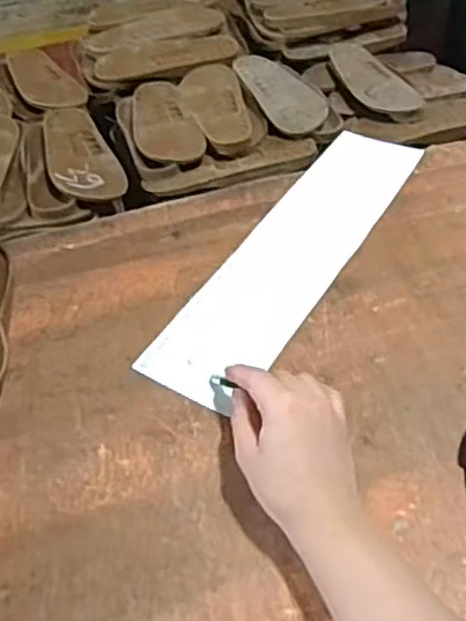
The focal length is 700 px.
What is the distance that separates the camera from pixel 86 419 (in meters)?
0.56

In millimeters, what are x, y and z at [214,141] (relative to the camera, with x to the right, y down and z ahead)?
(-27, -250, 1012)

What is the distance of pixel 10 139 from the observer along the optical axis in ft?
3.46

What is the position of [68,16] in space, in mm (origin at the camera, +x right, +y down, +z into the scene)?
(-577, -1034, 2404)

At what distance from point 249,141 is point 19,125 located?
0.38 metres

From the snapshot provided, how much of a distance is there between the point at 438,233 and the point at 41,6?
215.3cm

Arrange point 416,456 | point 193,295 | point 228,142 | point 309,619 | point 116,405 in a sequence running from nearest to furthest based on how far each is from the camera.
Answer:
point 309,619
point 416,456
point 116,405
point 193,295
point 228,142

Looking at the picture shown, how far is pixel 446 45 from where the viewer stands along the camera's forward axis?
62.31 inches

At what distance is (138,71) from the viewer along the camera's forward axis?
1.24 metres

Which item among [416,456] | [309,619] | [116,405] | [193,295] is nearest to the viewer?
[309,619]

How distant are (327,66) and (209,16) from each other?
0.988ft

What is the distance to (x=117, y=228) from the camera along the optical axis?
0.72 meters

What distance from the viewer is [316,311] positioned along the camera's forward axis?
24.07 inches

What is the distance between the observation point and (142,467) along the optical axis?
0.52 m

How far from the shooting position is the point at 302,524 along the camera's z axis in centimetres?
43.8

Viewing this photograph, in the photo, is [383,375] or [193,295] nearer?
[383,375]

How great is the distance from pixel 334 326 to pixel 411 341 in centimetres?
6.6

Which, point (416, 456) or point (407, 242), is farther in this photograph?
point (407, 242)

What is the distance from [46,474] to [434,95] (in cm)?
93.6

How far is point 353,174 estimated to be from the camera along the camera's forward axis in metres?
0.74

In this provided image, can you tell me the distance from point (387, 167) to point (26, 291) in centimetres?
39.6

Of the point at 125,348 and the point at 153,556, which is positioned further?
the point at 125,348

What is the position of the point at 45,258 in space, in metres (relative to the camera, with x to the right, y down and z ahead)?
(-0.181, -0.052, 0.689)
